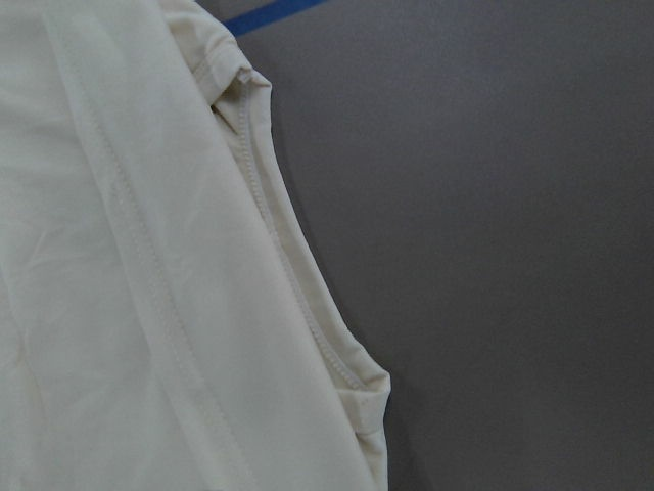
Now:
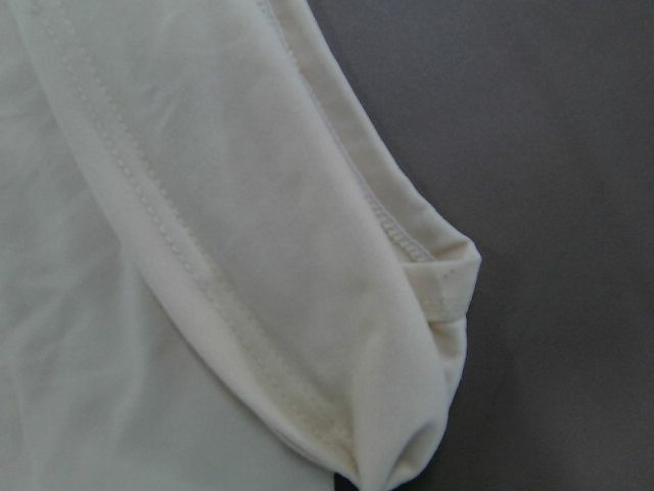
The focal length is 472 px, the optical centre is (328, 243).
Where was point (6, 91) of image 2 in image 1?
[83, 238]
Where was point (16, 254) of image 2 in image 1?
[81, 351]
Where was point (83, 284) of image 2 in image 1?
[123, 379]
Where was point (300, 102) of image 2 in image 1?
[276, 276]
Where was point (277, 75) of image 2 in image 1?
[262, 256]
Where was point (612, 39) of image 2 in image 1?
[498, 245]
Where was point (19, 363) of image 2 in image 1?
[77, 428]
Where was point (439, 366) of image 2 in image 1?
[350, 468]
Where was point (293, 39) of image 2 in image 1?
[278, 223]
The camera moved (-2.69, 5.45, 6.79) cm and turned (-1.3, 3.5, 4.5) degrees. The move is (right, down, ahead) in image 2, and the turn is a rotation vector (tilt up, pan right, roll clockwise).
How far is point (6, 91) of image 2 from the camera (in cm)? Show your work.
Match in image 1: (83, 238)
Lens distortion: small
Without the rotation = (83, 238) rotated by (1.3, -3.5, -4.5) degrees = (45, 248)
Parallax in y = 248 - 91 = 157 px
Pixels from centre = 248 - 243 = 5 px
Depth = (focal length * move down - pixels from centre * move ahead) / parallax = (472 * 5.45 - 5 * 6.79) / 157 = (2572.4 - 33.95) / 157 = 2538.45 / 157 = 16.2 cm
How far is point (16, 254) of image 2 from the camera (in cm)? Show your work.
Match in image 1: (81, 351)
Lens distortion: small
Without the rotation = (81, 351) rotated by (1.3, -3.5, -4.5) degrees = (54, 364)
Parallax in y = 364 - 254 = 110 px
Pixels from centre = 364 - 243 = 121 px
Depth = (focal length * move down - pixels from centre * move ahead) / parallax = (472 * 5.45 - 121 * 6.79) / 110 = (2572.4 - 821.59) / 110 = 1750.81 / 110 = 15.9 cm
